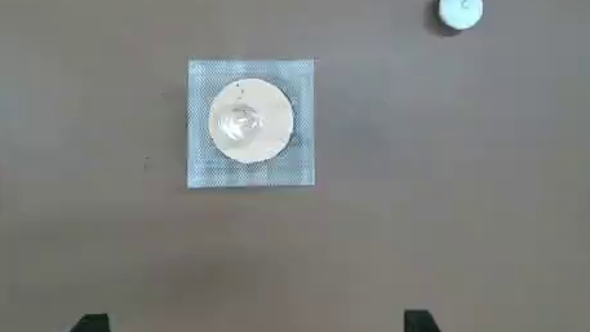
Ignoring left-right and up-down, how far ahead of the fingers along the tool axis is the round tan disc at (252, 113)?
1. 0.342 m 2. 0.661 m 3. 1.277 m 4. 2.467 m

1

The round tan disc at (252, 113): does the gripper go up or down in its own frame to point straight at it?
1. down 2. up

2

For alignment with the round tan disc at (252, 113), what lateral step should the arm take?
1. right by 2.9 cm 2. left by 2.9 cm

2

